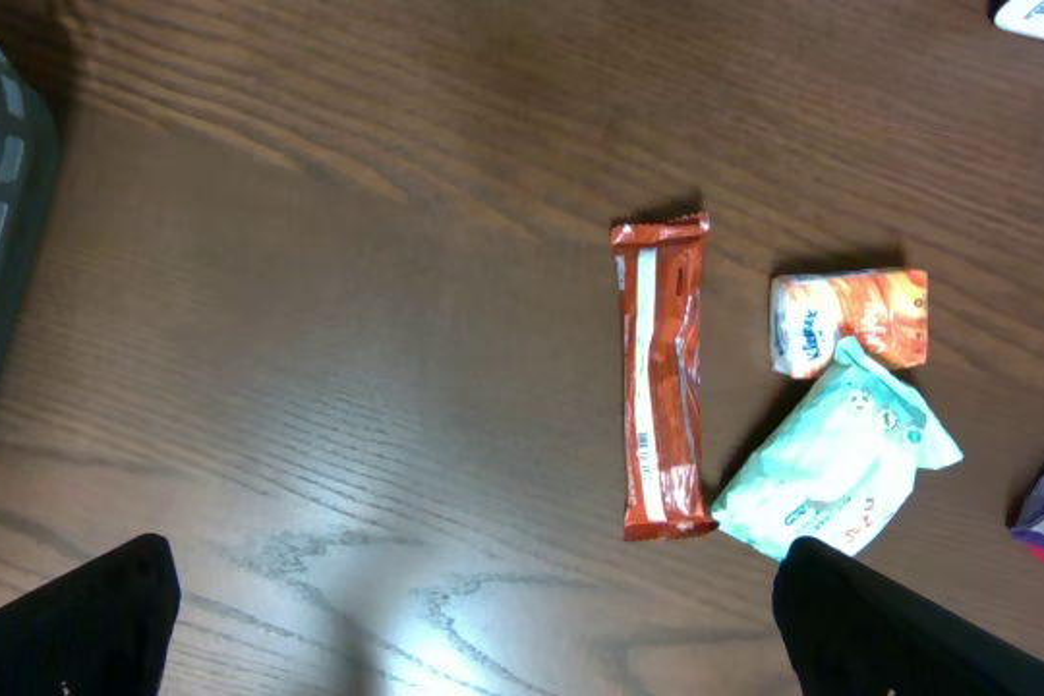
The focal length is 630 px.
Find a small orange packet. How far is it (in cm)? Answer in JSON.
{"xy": [867, 306], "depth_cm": 32.6}
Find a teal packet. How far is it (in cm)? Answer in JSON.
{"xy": [820, 486], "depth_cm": 32.7}
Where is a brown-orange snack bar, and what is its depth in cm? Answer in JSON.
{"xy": [660, 250], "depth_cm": 33.6}
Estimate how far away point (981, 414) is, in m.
0.364
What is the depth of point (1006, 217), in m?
0.354
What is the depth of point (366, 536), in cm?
36.3
